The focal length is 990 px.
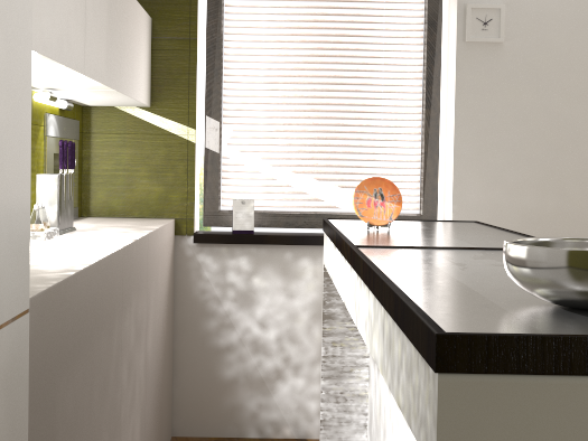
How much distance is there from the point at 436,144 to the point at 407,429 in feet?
7.35

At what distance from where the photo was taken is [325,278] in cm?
426

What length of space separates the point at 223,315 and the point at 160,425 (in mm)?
713

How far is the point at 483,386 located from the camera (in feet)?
4.42

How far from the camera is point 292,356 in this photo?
4938 millimetres

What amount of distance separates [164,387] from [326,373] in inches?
30.5

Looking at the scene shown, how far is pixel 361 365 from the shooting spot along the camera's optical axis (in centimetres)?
429

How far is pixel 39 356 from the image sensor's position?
2.05 metres

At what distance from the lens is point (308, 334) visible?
494 centimetres

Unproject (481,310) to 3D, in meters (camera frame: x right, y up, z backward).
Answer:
(0.30, -0.14, -1.60)

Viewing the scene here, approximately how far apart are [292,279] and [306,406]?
640 mm

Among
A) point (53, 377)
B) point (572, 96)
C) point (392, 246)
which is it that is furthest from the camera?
point (572, 96)

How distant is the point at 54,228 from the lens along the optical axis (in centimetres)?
357

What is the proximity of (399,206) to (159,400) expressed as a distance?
58.2 inches

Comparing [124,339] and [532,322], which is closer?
[532,322]

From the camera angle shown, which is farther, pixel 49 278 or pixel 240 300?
pixel 240 300

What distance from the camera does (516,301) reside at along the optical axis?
1.71 meters

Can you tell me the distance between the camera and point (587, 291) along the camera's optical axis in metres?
1.54

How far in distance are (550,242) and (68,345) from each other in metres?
1.16

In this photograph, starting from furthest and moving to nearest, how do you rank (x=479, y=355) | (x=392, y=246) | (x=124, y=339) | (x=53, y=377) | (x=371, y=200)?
(x=371, y=200)
(x=124, y=339)
(x=392, y=246)
(x=53, y=377)
(x=479, y=355)

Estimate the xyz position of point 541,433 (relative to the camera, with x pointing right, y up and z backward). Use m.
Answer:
(0.33, -0.29, -1.35)

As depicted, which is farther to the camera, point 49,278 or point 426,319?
point 49,278

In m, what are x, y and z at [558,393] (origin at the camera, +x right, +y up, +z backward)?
(0.36, -0.23, -1.35)
